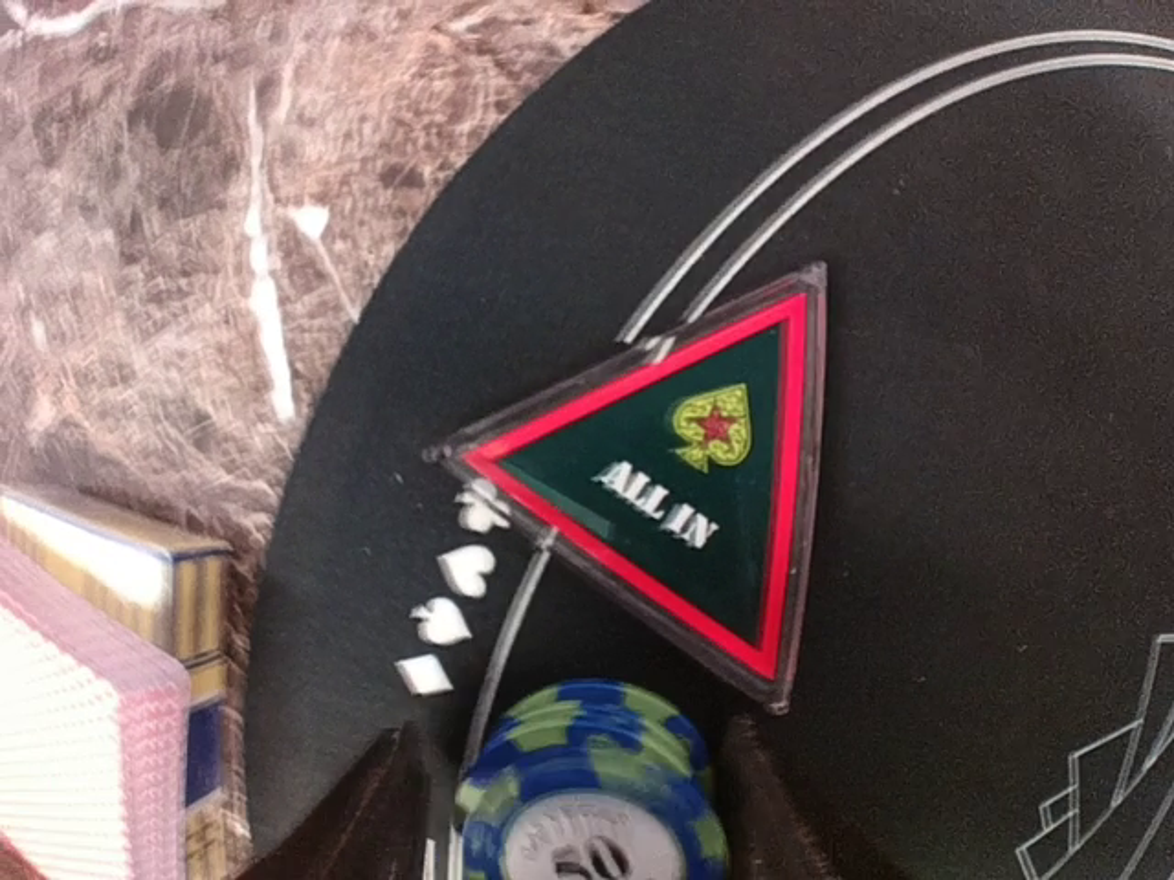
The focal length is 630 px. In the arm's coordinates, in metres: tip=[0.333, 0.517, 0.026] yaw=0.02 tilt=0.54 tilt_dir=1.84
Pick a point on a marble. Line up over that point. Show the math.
Marble: pixel (222, 165)
Spot straight below the gripper: (572, 759)
Offset right in the image ≈ -0.084 m
Offset up in the image ≈ 0.118 m
Image right, in the arm's axes = (cos(yaw), sin(yaw)) = (cos(0.02), sin(0.02)) = (1.000, 0.020)
Image up, in the arm's axes = (-sin(yaw), cos(yaw)) = (-0.020, 1.000)
Move = offset right × image right + offset up × image up = -0.084 × (1.000, 0.020) + 0.118 × (-0.020, 1.000) = (-0.086, 0.116) m
Target = tip + move = (0.333, 0.517) + (-0.086, 0.116) = (0.247, 0.633) m
Distance to move = √((-0.086)² + 0.116²) = 0.144 m
Lined up before moving (within 0.02 m)? 0.144 ≥ 0.02, so no
